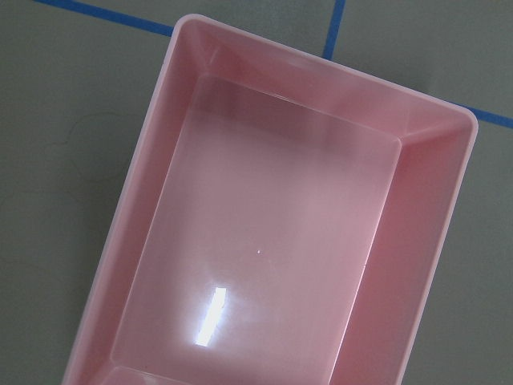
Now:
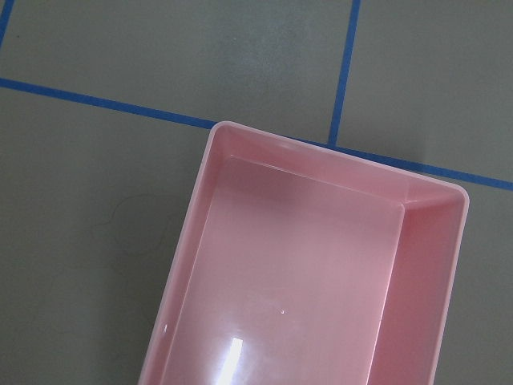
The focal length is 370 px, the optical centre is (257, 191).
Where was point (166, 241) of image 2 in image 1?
hidden
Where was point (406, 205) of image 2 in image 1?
[404, 140]
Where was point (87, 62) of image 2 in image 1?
out of view
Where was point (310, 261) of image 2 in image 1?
[292, 198]
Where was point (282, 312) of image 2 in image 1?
[258, 251]
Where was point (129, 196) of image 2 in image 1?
[88, 113]
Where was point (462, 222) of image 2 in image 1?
[467, 154]
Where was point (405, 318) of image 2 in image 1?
[393, 262]
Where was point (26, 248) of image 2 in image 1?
out of view
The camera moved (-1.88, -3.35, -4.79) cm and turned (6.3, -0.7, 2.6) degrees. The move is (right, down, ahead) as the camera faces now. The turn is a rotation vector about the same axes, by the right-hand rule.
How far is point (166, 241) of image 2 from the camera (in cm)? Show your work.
Match in image 1: hidden, so can't triangulate
Estimated depth ≈ 41.8 cm
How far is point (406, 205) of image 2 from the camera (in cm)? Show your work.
Match in image 1: (404, 140)
Lens distortion: small
Without the rotation = (404, 140) rotated by (-6.3, 0.7, -2.6) degrees = (406, 174)
Parallax in y = 174 − 205 = -31 px
Pixels from centre = 174 − 191 = -17 px
Depth = (focal length × move down − pixels from centre × move ahead) / parallax = (370 × (-3.35) − (-17) × (-4.79)) / (-31) = (-1239.5 − 81.43) / (-31) = -1320.93 / (-31) = 42.6 cm
